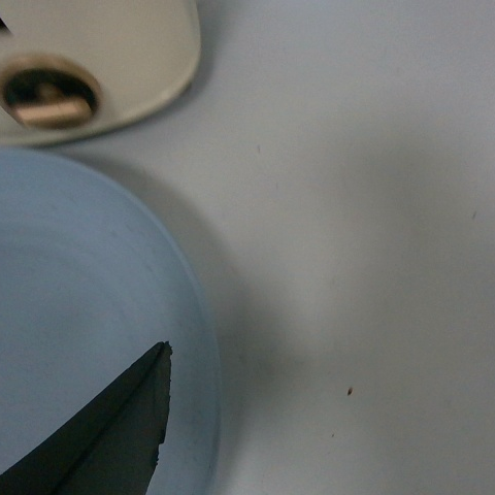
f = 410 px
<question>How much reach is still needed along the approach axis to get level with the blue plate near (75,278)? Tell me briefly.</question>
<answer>0.092 m along the approach axis.</answer>
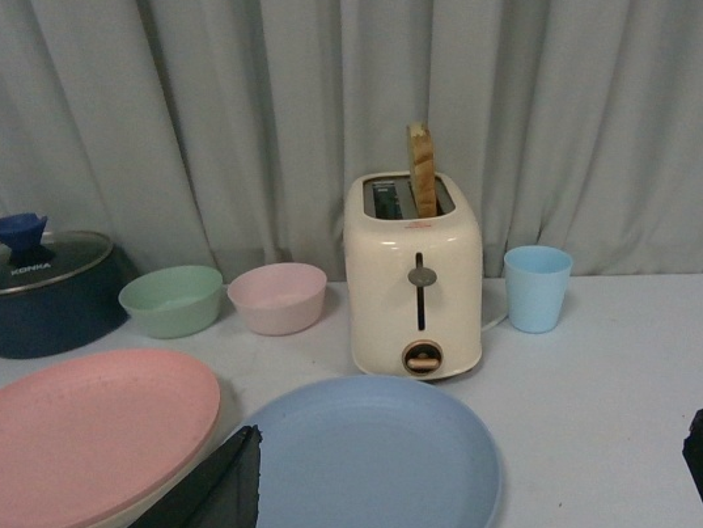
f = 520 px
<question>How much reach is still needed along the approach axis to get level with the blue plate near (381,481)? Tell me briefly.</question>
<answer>0.224 m along the approach axis.</answer>
